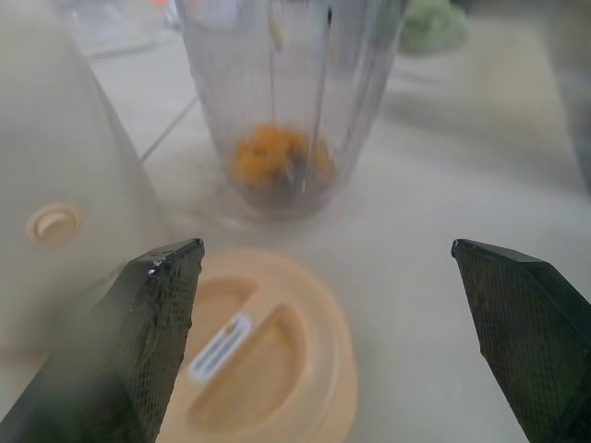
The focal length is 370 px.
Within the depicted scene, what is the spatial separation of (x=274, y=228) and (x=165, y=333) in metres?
0.193

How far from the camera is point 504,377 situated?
0.249 ft

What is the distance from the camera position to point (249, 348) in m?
0.178

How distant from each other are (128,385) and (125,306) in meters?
0.012

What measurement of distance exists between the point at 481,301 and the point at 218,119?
0.161 metres

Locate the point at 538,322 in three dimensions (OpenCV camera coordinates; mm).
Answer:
(45, 19, 66)

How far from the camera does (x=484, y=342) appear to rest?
8.5cm

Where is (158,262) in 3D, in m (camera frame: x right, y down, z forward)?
(-0.027, 0.008, 0.073)

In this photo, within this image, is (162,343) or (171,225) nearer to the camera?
(162,343)

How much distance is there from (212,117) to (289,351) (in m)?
0.131

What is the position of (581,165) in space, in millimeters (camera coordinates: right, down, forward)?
(264, -51, 332)

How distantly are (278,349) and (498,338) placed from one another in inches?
4.75

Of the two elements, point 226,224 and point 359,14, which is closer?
point 359,14

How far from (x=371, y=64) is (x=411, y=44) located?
328 millimetres

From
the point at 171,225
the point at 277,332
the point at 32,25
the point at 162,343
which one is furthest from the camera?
the point at 171,225

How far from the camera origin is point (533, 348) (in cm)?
6.8

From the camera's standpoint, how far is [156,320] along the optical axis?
6.8 centimetres

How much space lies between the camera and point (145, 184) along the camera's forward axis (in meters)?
0.225

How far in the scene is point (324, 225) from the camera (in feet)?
0.873

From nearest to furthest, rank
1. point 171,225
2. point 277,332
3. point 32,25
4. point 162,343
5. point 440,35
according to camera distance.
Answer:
point 162,343
point 32,25
point 277,332
point 171,225
point 440,35

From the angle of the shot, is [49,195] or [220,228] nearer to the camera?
[49,195]

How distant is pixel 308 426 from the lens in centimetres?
15.4

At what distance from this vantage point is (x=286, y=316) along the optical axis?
0.622 feet
